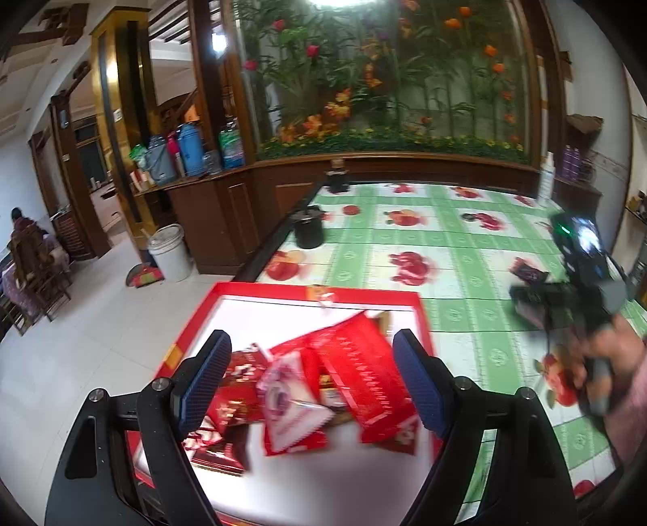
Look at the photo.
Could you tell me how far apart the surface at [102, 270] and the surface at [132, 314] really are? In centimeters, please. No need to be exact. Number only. 138
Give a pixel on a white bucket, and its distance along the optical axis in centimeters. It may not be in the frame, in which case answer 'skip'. [170, 252], 168 cm
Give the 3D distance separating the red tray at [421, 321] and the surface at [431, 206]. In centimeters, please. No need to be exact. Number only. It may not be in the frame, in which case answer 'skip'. 40
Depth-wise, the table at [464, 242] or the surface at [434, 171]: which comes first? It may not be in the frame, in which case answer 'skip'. table at [464, 242]
